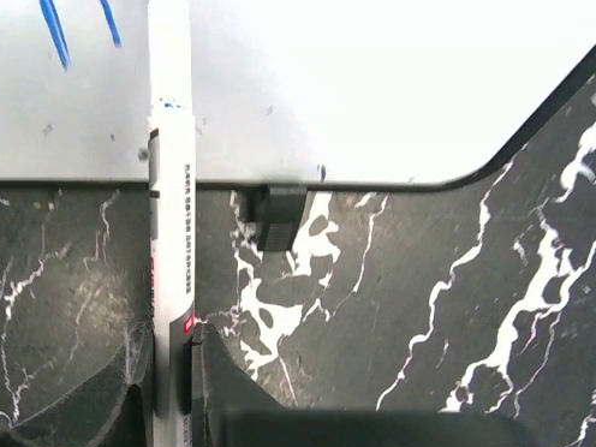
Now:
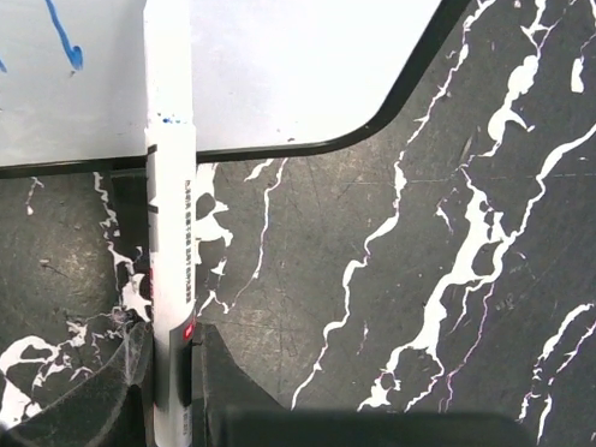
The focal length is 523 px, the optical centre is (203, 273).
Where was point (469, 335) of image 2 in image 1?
[536, 358]
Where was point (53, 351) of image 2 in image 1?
hidden
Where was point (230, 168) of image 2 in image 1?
[344, 196]
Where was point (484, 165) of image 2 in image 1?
[557, 208]
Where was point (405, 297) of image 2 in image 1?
[482, 318]
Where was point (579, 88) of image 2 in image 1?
out of view
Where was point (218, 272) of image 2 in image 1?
[323, 283]
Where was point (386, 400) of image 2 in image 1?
[459, 412]
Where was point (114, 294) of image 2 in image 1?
[234, 296]
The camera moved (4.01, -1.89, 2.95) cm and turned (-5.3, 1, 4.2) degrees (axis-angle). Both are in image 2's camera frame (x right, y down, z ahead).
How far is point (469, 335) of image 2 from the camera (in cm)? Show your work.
Same point in image 1: (536, 358)
Lens distortion: small
Without the rotation = (536, 358) rotated by (5.3, -1, -4.2) degrees = (524, 285)
Shift in x = 524 - 469 = 55 px
Pixels from centre = 524 - 203 = 321 px
Depth = (focal length · move right - pixels from centre · move ahead) / shift = (523 · 4.01 - 321 · 2.95) / 55 = (2097.23 - 946.95) / 55 = 1150.28 / 55 = 20.9 cm
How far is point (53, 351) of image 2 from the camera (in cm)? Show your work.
Same point in image 1: hidden, so can't triangulate
Depth ≈ 18.9 cm
